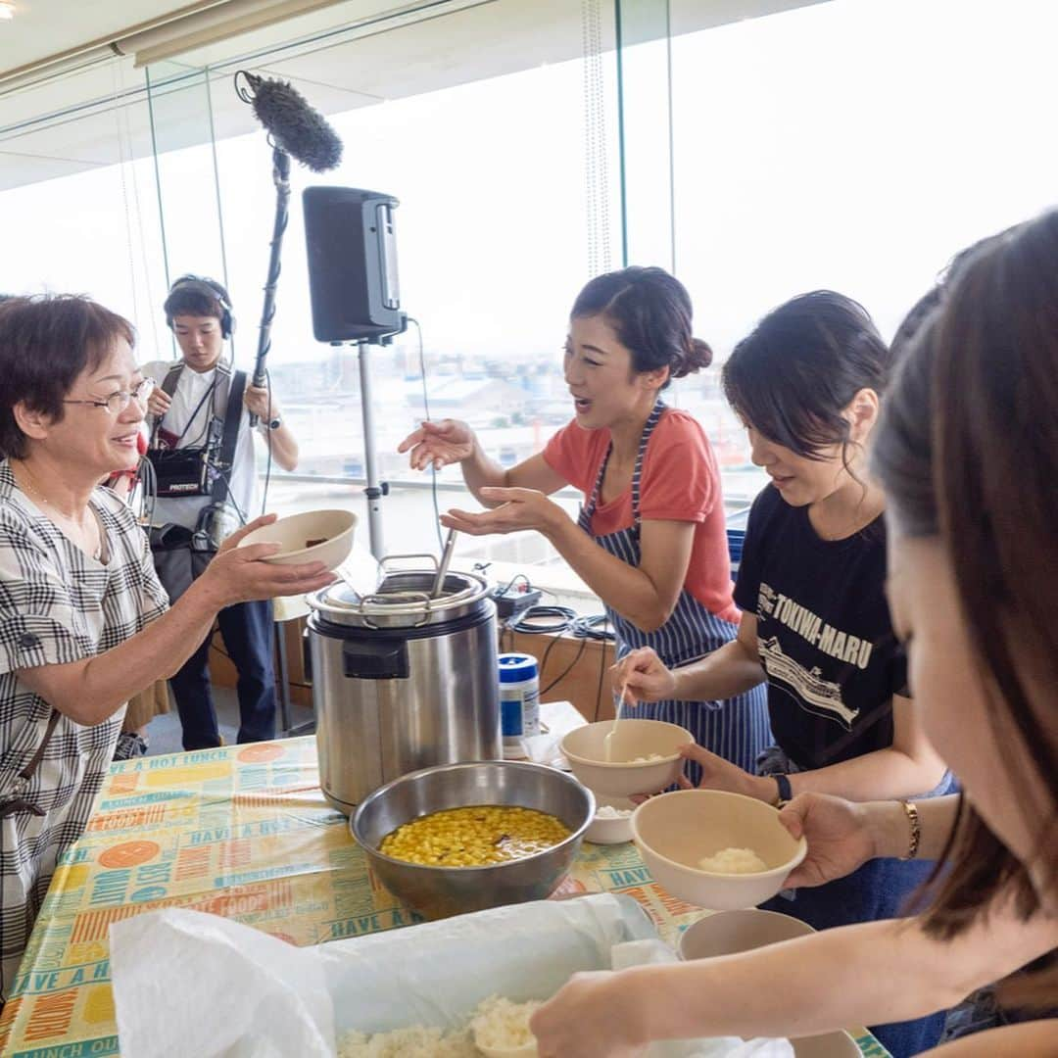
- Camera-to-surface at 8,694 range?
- About 2.06 m.
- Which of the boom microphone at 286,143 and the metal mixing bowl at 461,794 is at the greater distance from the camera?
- The boom microphone.
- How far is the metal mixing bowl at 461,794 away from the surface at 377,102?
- About 2.94 m.
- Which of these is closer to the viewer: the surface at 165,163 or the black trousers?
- The black trousers.
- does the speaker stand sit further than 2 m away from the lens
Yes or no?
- Yes.
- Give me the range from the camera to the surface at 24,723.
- About 2.08 m.
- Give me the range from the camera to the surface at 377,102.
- About 4.38 m.
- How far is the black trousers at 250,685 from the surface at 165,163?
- About 1.97 m.
